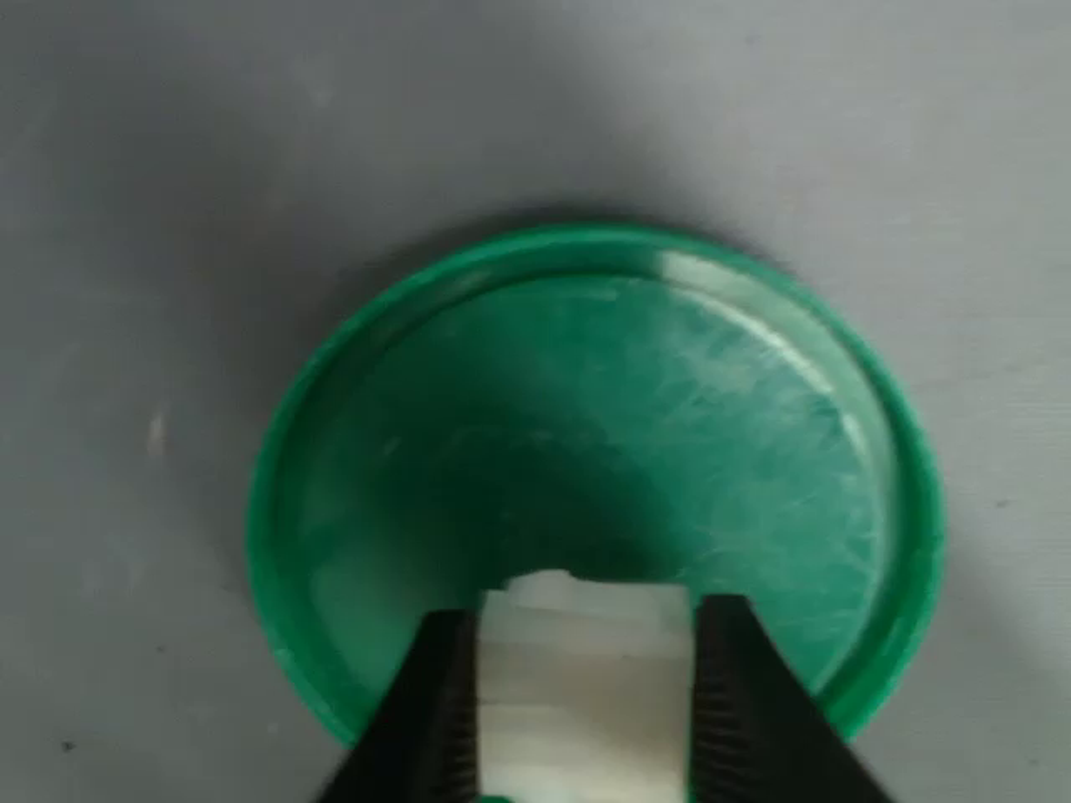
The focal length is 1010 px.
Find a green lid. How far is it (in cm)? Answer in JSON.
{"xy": [737, 437], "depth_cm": 13.2}
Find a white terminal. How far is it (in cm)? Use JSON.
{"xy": [581, 695], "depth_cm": 11.3}
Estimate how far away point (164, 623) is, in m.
0.151
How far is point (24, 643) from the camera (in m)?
0.154
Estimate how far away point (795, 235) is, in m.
0.125
